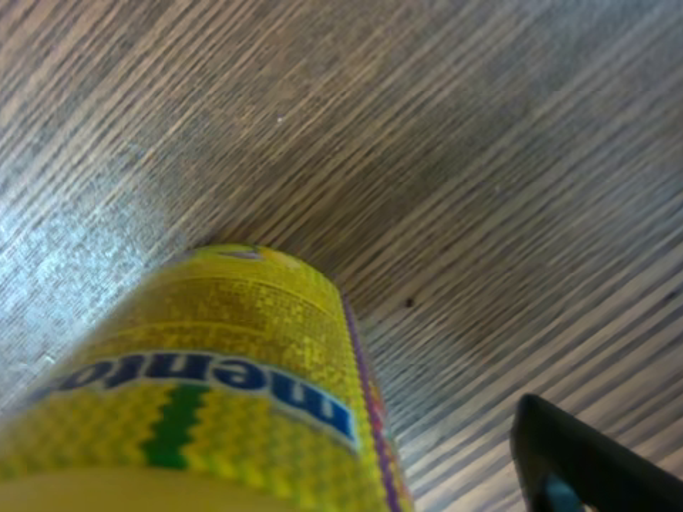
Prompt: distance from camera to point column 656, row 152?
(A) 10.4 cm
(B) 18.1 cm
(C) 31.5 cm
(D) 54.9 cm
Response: (A) 10.4 cm

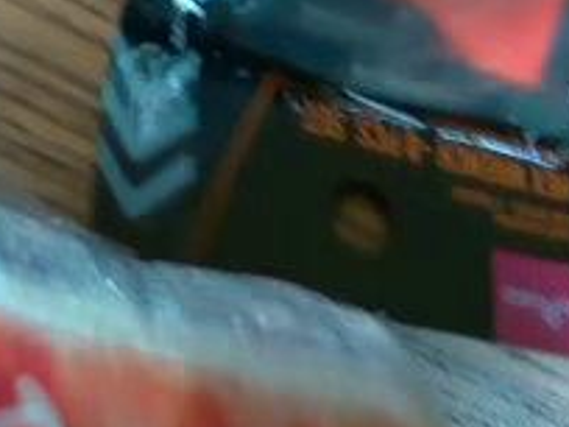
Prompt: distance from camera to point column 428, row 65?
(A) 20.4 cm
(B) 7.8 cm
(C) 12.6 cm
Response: (C) 12.6 cm

